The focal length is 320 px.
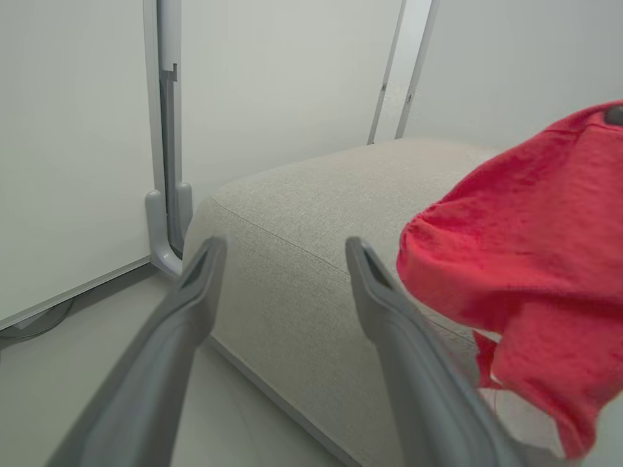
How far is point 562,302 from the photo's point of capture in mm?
161

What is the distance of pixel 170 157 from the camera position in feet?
2.209

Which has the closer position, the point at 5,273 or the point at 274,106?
the point at 5,273

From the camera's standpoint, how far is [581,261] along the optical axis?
15.9 centimetres

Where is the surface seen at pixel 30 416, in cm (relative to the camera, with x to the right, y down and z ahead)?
(-43.7, 28.7, 45.9)

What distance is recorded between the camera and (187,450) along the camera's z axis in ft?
1.525

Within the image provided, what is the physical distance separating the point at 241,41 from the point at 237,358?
2.173 ft

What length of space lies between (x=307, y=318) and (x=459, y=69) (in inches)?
46.81

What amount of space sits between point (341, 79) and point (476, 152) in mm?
505

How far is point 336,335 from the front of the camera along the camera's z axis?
13.61 inches

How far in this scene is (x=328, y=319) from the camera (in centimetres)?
35.1

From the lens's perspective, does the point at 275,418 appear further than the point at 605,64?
No

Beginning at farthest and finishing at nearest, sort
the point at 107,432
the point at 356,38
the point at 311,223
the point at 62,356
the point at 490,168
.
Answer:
the point at 356,38 → the point at 62,356 → the point at 311,223 → the point at 490,168 → the point at 107,432

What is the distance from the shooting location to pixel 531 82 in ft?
3.452

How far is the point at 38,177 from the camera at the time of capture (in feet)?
1.561

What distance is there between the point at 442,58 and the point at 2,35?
1.266 metres

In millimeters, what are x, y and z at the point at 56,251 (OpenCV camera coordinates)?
(-464, 33, 546)

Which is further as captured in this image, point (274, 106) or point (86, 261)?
point (274, 106)

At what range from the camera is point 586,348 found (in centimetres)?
14.9

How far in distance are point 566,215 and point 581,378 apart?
0.081m

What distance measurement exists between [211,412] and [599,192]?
22.51 inches

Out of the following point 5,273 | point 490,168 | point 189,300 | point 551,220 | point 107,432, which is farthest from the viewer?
point 5,273

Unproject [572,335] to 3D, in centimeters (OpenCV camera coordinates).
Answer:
(12.5, 4.9, 15.4)
